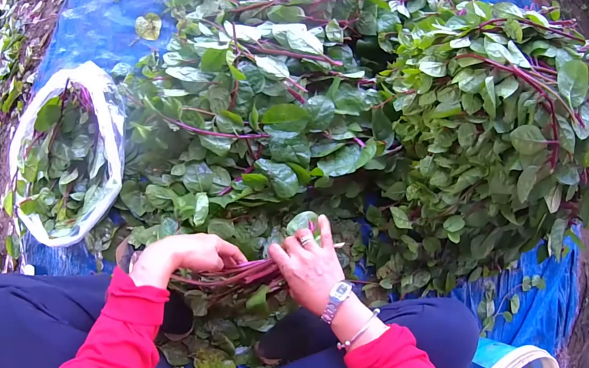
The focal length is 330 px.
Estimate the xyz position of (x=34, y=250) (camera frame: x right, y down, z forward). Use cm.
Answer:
(-63.4, 15.6, 59.9)

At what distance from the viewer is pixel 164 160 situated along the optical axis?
63.5 cm

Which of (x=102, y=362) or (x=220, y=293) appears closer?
(x=102, y=362)

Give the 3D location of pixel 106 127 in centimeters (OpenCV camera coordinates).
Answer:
(-34.8, -11.2, 52.9)

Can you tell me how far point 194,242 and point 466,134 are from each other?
469mm

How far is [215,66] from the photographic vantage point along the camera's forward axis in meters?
0.60

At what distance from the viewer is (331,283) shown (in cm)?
40.5

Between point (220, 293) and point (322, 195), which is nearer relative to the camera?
point (220, 293)

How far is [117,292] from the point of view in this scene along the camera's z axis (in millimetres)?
325

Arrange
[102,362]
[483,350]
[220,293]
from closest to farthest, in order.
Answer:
[102,362] → [220,293] → [483,350]

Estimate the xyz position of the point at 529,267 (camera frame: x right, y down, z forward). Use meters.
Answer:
(0.759, 0.248, 0.817)

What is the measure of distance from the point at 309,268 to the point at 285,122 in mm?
306

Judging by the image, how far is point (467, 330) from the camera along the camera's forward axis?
365 mm

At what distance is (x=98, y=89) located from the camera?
0.56m

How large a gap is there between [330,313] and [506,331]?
78.3 cm

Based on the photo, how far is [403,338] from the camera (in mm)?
344

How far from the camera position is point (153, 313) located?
34.3 cm

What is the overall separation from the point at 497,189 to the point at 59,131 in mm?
906

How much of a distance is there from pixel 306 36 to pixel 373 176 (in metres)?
0.34

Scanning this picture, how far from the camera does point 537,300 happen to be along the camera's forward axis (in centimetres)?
79.0

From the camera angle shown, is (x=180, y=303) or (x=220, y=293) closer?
(x=220, y=293)

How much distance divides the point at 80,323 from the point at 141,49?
0.63 m

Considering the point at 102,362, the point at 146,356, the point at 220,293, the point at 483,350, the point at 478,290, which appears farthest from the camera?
the point at 478,290
